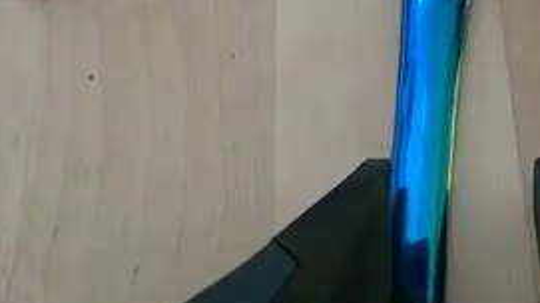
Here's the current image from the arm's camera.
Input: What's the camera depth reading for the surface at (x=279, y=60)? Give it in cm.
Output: 12.9 cm
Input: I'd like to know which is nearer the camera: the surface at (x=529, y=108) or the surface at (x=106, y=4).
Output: The surface at (x=529, y=108)
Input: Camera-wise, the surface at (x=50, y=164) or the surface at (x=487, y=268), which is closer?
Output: The surface at (x=487, y=268)
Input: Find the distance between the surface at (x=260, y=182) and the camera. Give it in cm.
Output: 12.4 cm
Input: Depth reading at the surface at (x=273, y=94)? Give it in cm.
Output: 12.8 cm
